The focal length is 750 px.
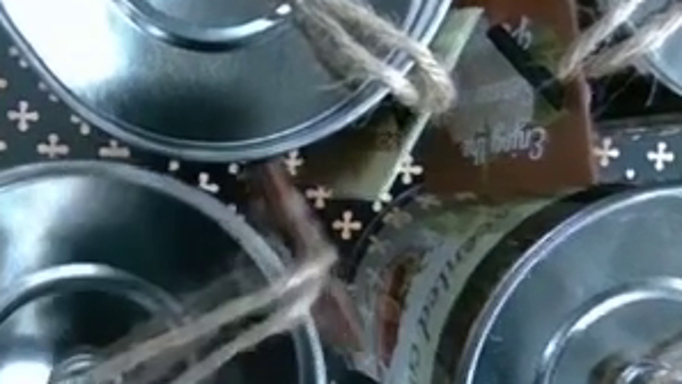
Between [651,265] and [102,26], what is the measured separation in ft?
0.349

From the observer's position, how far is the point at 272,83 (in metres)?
0.140

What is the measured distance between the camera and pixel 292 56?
0.461ft

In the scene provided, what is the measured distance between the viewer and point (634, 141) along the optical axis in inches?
9.18

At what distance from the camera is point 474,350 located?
0.410 ft

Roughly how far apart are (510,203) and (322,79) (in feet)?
0.141

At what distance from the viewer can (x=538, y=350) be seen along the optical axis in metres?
0.131

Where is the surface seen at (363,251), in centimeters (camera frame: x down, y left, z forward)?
(1.6, -0.5, 20.2)

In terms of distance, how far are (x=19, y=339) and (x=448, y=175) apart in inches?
3.90

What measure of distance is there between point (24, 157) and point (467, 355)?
0.413ft

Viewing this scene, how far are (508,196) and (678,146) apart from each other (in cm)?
11.0

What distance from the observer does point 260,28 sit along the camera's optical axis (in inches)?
5.50

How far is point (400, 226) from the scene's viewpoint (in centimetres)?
18.6

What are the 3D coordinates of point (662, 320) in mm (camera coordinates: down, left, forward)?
(23, -56, 138)

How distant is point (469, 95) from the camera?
6.12 inches

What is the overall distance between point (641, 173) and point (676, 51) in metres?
0.112

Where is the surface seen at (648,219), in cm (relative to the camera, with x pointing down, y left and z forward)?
(0.5, -5.1, 13.4)

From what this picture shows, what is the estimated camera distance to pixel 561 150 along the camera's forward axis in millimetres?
135
